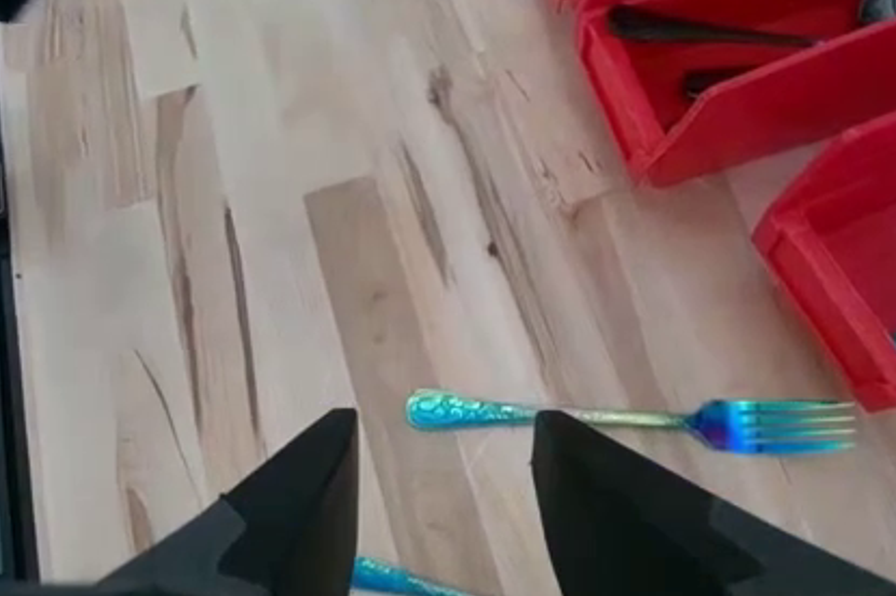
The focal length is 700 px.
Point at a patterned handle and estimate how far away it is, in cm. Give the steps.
Location: (439, 409)
Endpoints: (406, 409), (536, 409)
Apparent size = 536 - 406 = 130 px
True size ≈ 6.5 cm
Depth = focal length * true size / apparent size = 700 * 6.5 / 130 = 35.0 cm
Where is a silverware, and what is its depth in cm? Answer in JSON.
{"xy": [780, 428], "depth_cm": 32.8}
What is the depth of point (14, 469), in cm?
38.3
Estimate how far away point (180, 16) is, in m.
0.47
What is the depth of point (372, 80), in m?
0.43
